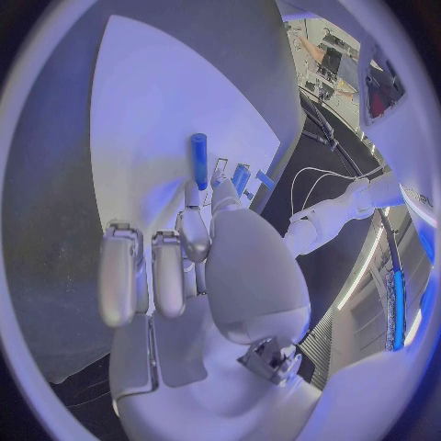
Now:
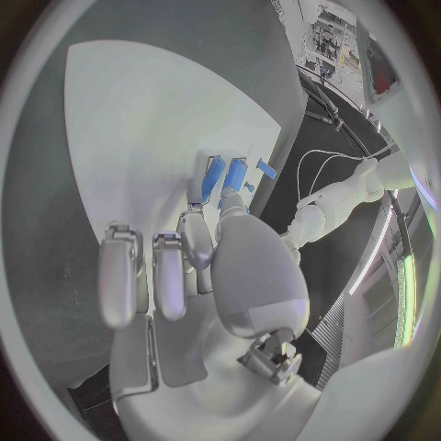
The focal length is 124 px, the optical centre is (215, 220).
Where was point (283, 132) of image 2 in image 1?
[281, 147]
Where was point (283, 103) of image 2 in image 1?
[284, 119]
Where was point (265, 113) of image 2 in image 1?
[268, 126]
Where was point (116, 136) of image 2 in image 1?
[137, 117]
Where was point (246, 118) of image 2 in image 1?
[252, 128]
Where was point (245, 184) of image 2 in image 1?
[245, 191]
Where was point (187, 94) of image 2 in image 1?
[206, 95]
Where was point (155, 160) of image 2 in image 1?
[170, 150]
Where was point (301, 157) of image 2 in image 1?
[296, 174]
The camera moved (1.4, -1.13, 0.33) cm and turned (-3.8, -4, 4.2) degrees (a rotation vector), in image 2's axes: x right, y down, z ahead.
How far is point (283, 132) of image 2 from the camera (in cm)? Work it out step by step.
In image 1: (281, 147)
Lens distortion: too large to triangulate
Depth ≈ 30.9 cm
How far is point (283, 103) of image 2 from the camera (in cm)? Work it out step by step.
In image 1: (284, 119)
Lens distortion: too large to triangulate
Depth ≈ 21.3 cm
